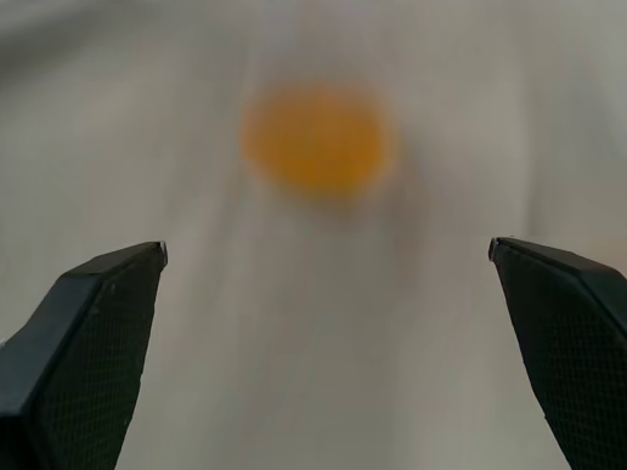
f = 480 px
The camera sees the surface at (88, 468) at a depth of 6 centimetres.
The camera is separated from the surface at (136, 386) by 8 centimetres.
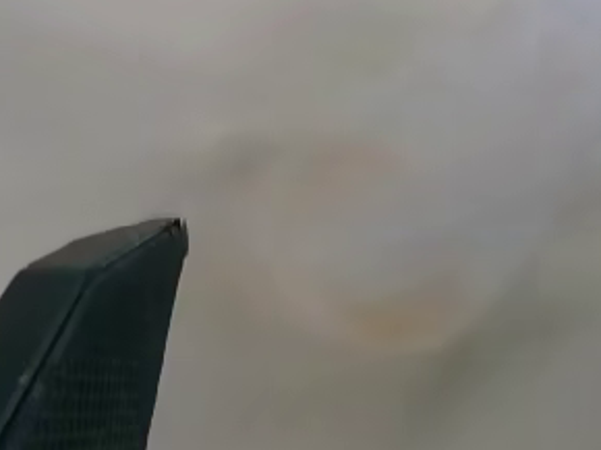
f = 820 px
The camera sees the surface at (117, 324) at a depth of 8 centimetres.
The camera is separated from the surface at (131, 444) by 9 centimetres.
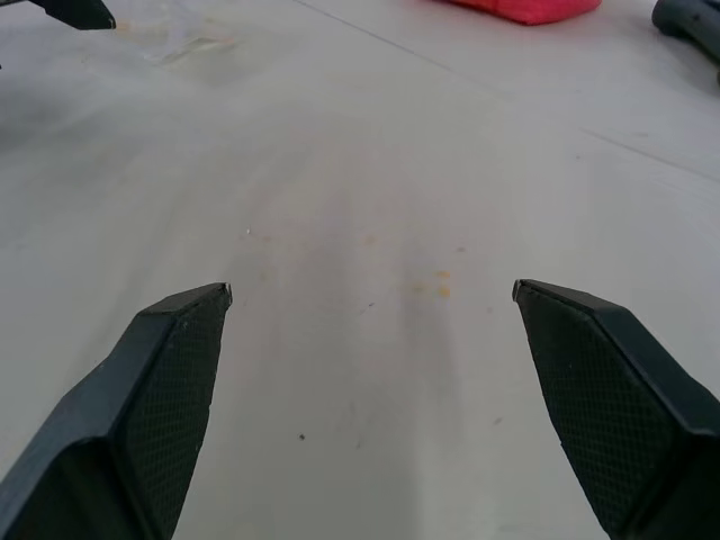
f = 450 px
The camera sees the surface at (552, 363) at a depth of 9 centimetres.
The camera is separated from the surface at (429, 286) by 22 centimetres.
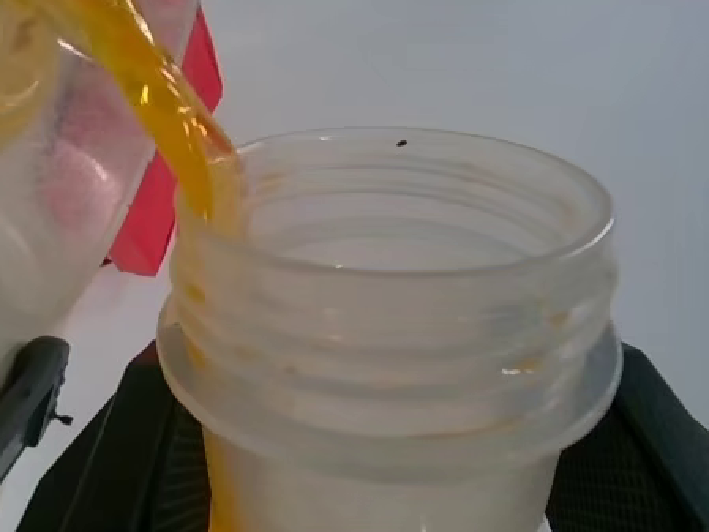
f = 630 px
The camera sees the surface at (223, 406) at a depth of 7 centimetres.
The camera is separated from the surface at (553, 526) by 8 centimetres.
